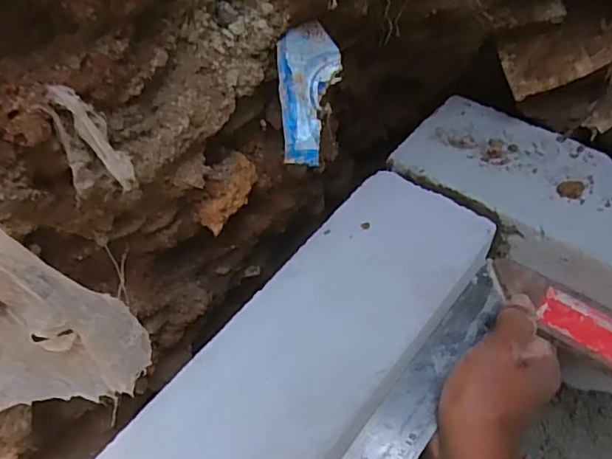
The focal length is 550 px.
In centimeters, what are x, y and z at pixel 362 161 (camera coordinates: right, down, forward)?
(5.2, -6.2, 50.7)

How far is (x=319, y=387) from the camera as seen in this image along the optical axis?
1.047 feet

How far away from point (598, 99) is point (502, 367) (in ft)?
0.73

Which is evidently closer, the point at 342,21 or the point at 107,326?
the point at 107,326

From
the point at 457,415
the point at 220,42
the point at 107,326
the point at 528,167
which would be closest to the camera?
the point at 107,326

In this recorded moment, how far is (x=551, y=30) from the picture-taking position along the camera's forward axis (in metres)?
0.39

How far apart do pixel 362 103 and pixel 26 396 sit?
0.958 ft

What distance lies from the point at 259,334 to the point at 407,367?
104 millimetres

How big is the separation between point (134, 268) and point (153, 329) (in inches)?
2.13

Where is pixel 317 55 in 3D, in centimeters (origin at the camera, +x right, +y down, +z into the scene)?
(0.6, -9.4, 29.7)

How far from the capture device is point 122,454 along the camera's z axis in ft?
0.98

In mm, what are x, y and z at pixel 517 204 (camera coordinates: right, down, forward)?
(148, -17, 385)

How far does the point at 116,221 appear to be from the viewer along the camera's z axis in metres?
0.30

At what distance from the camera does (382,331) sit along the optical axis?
1.093 ft

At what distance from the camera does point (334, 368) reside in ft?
1.07

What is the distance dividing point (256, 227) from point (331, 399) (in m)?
0.14

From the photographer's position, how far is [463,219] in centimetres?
38.3

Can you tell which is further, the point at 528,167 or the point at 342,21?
the point at 528,167

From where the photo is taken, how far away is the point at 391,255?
36.7 centimetres

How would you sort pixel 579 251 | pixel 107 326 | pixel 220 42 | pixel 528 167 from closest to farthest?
1. pixel 107 326
2. pixel 220 42
3. pixel 579 251
4. pixel 528 167

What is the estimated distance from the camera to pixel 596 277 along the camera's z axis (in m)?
0.37

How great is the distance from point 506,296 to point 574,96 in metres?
0.17

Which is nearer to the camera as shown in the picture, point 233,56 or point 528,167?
point 233,56
